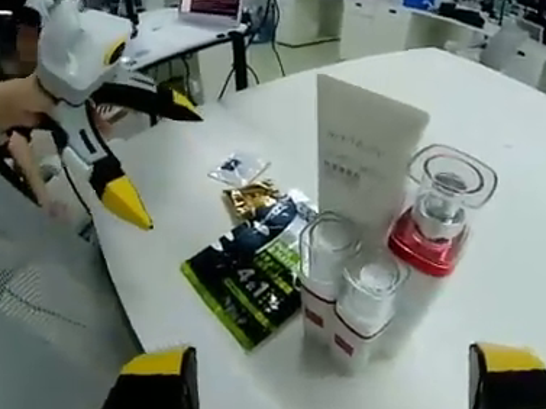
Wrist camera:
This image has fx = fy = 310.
Is the red collar @ (426, 248) farther from the camera than pixel (238, 387)?
A) No B) Yes
A
How far apart are the red collar @ (426, 248) and the tall white tube @ (368, 148) in real space, point to point?
A) 11.0 cm B) 5.5 cm
B
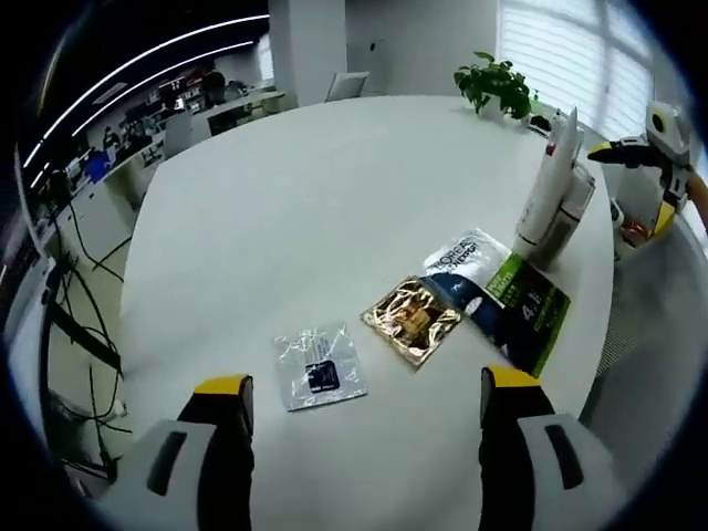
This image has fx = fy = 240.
Is the tube @ (550, 183) farther from the camera than the green-black packet @ (531, 313)?
A) No B) Yes
A
How far apart are the white-blue sachet @ (468, 256) and the green-black packet @ (531, 313) in real space, point to point?
A) 4.4 cm B) 9.1 cm
B
